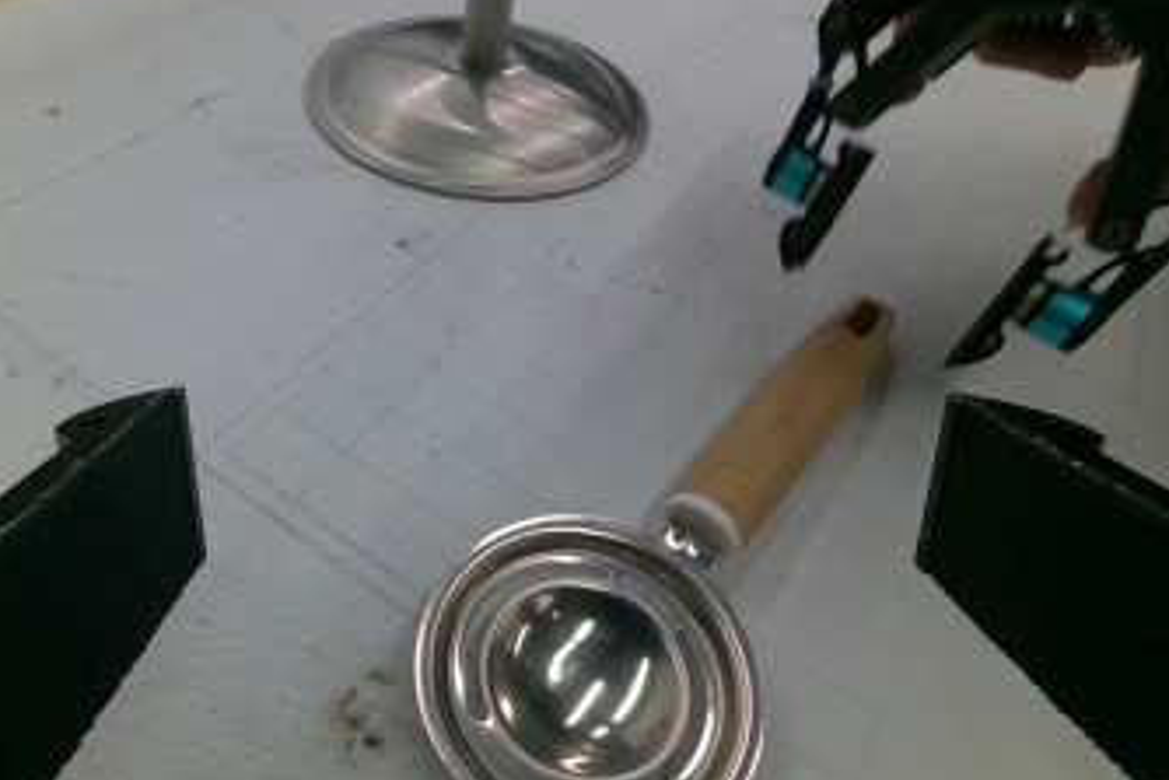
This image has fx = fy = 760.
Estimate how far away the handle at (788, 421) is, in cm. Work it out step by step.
True size ≈ 2.2 cm
Edge pixels: (753, 396), (821, 446)
Apparent size = √((821 - 753)² + (446 - 396)²) = 84 px
Depth = focal length × true size / apparent size = 760 × 2.2 / 84 = 19.9 cm
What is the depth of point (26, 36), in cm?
32.7
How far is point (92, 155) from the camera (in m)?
0.28
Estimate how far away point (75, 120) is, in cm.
29.1
